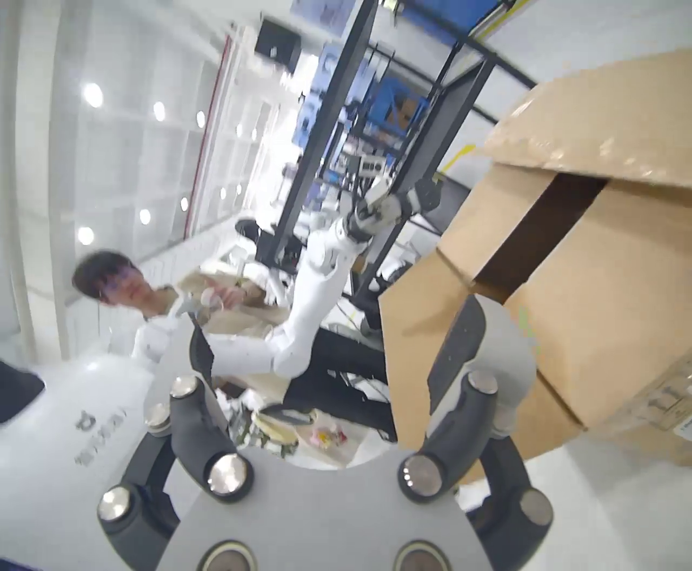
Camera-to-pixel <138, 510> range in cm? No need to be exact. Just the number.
6
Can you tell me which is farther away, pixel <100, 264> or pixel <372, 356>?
pixel <372, 356>
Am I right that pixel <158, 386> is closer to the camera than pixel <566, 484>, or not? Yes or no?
yes
